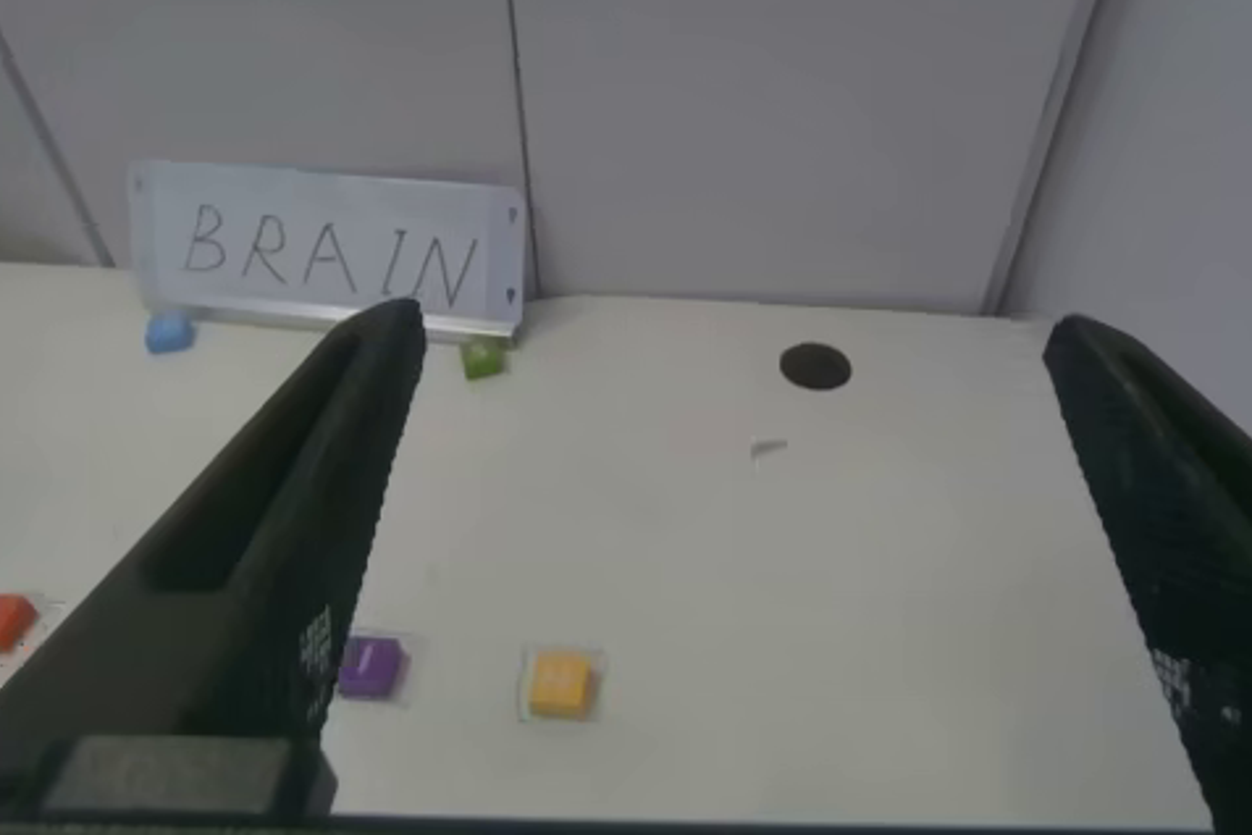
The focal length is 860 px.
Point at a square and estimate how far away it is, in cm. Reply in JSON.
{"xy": [560, 678], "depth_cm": 48.3}
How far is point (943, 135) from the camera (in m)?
0.660
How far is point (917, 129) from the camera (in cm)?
65.7
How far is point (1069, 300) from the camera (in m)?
0.687
